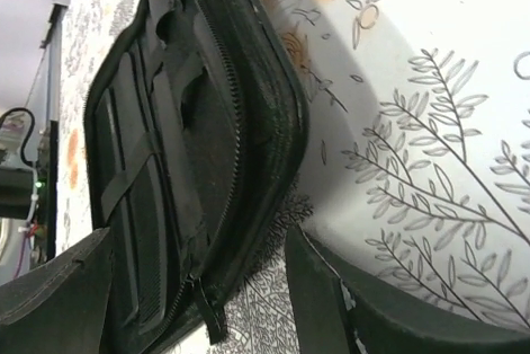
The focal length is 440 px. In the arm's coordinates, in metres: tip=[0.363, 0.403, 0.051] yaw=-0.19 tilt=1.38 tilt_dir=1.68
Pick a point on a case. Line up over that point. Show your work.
Case: at (195, 113)
Spot straight below the gripper: (276, 247)
Error right in the image ≈ -0.022 m
Error up in the image ≈ 0.060 m
Image right, in the arm's axes = (cos(yaw), sin(yaw)) = (cos(-0.19), sin(-0.19)) = (0.982, -0.189)
Image up, in the arm's axes = (-sin(yaw), cos(yaw)) = (0.189, 0.982)
Move = error right * image right + error up * image up = -0.022 * (0.982, -0.189) + 0.060 * (0.189, 0.982) = (-0.010, 0.063) m
New position = tip + move = (0.363, 0.403) + (-0.010, 0.063) = (0.353, 0.466) m
Distance to move = sqrt((-0.010)^2 + 0.063^2) = 0.064 m
Lined up before the move (within 0.02 m)? 0.064 >= 0.02, so no
